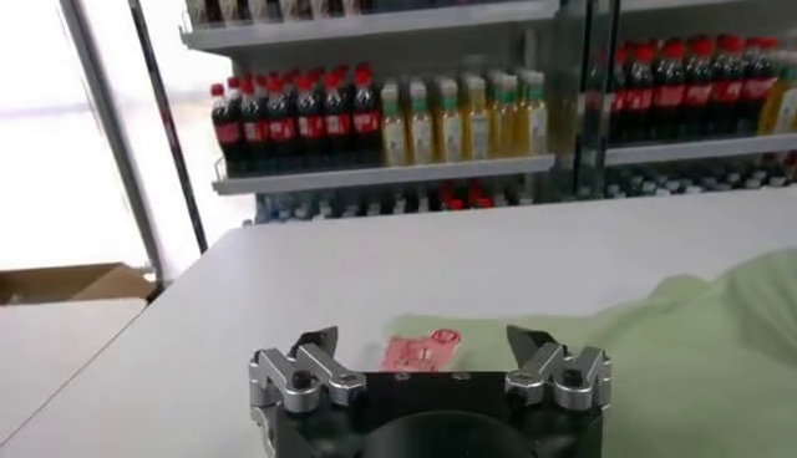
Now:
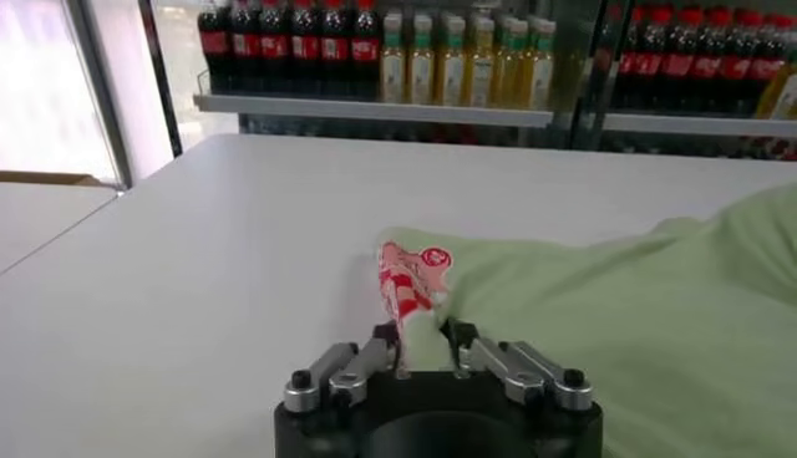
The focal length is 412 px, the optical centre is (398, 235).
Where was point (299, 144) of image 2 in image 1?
[311, 230]
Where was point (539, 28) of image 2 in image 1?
[528, 80]
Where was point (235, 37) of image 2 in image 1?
[247, 126]
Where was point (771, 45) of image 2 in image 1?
[759, 65]
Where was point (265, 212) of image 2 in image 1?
[282, 305]
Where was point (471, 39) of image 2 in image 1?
[465, 97]
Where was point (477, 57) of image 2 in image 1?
[473, 114]
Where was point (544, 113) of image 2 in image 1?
[546, 157]
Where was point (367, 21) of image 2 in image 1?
[366, 96]
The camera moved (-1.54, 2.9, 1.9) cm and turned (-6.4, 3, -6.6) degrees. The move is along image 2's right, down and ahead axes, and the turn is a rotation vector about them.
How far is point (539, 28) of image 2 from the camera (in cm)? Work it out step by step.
Match in image 1: (528, 80)
Lens distortion: small
With the camera's turn undone = (528, 80) rotated by (6.4, -3, 6.6) degrees = (530, 44)
Parallax in y = 44 - 28 = 16 px
Pixels from centre = 44 - 235 = -191 px
Depth = (focal length * move down - pixels from centre * move ahead) / parallax = (412 * 2.9 - (-191) * 1.9) / 16 = (1194.8 - (-362.9)) / 16 = 1557.7 / 16 = 97.4 cm
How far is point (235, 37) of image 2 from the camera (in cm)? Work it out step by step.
Match in image 1: (247, 126)
Lens distortion: small
With the camera's turn undone = (247, 126) rotated by (6.4, -3, 6.6) degrees = (233, 53)
Parallax in y = 53 - 37 = 16 px
Pixels from centre = 53 - 235 = -182 px
Depth = (focal length * move down - pixels from centre * move ahead) / parallax = (412 * 2.9 - (-182) * 1.9) / 16 = (1194.8 - (-345.8)) / 16 = 1540.6 / 16 = 96.3 cm
